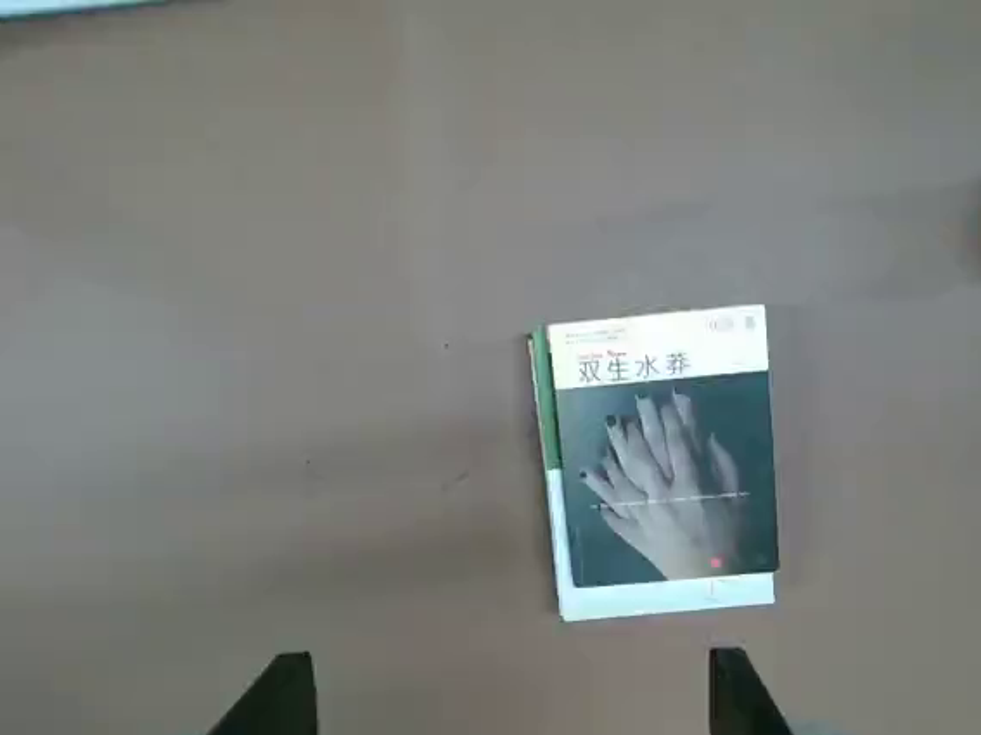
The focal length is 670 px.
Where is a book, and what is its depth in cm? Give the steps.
Location: (653, 402)
Edges: (646, 315), (671, 610)
Size in the image = √((671 - 646)² + (610 - 315)²) = 296 px
Physical size ≈ 24.0 cm
Distance from the camera = focal length × physical size / size in the image = 670 × 24.0 / 296 = 54.3 cm
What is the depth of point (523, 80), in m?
0.55
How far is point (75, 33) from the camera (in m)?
0.55
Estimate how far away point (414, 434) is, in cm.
57.6
